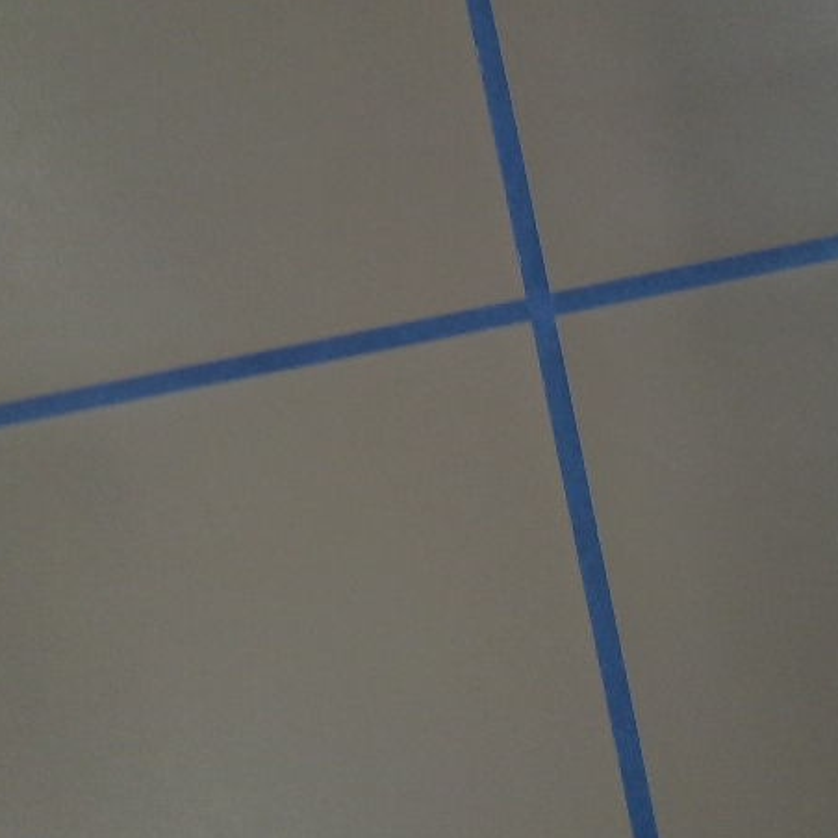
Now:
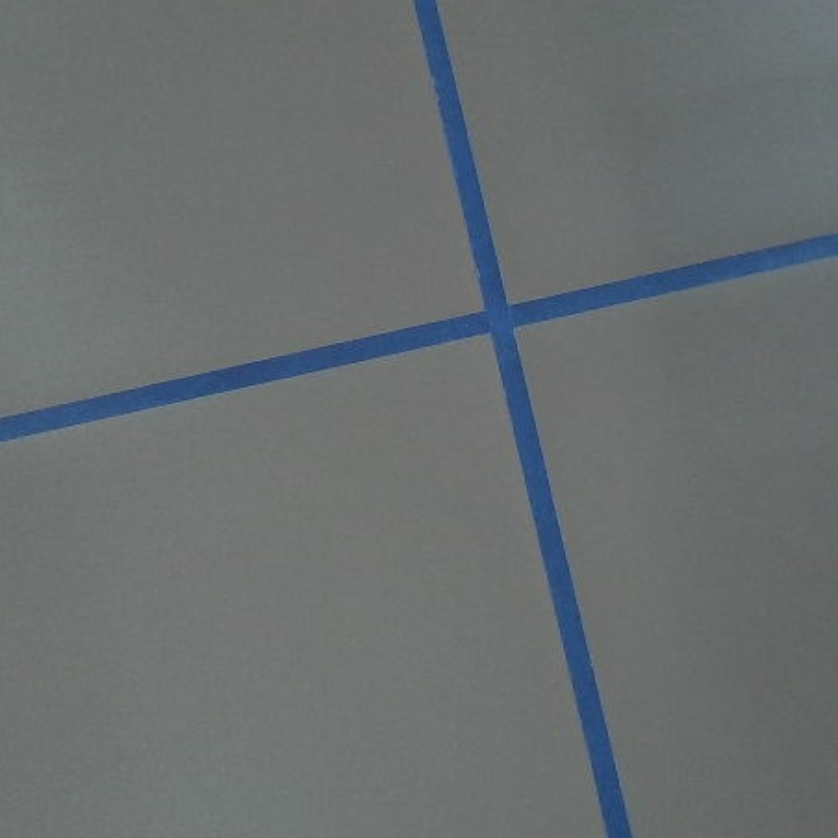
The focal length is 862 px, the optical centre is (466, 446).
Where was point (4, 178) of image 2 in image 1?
[28, 148]
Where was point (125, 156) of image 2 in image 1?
[152, 125]
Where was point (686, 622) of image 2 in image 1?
[725, 628]
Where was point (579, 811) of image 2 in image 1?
[606, 814]
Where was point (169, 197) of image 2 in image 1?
[198, 170]
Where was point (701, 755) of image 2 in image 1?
[735, 764]
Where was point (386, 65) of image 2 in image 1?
[427, 29]
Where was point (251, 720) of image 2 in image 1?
[277, 711]
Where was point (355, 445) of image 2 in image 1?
[386, 436]
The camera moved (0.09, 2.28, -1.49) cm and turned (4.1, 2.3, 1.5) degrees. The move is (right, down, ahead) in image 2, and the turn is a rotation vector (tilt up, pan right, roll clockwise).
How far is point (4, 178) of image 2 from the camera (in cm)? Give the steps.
Match in image 1: (28, 148)
Lens distortion: small
Corrected for the turn = (28, 148) rotated by (-4.1, -2.3, -1.5) degrees = (-13, 222)
Parallax in y = 222 - 178 = 44 px
Pixels from centre = 222 - 446 = -224 px
Depth = (focal length × move down - pixels from centre × move ahead) / parallax = (862 × 2.28 - (-224) × (-1.49)) / 44 = (1965.36 - 333.76) / 44 = 1631.6 / 44 = 37.1 cm
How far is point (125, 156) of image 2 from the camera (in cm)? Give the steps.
Match in image 1: (152, 125)
Lens distortion: small
Corrected for the turn = (152, 125) rotated by (-4.1, -2.3, -1.5) degrees = (113, 198)
Parallax in y = 198 - 156 = 42 px
Pixels from centre = 198 - 446 = -248 px
Depth = (focal length × move down - pixels from centre × move ahead) / parallax = (862 × 2.28 - (-248) × (-1.49)) / 42 = (1965.36 - 369.52) / 42 = 1595.84 / 42 = 38.0 cm
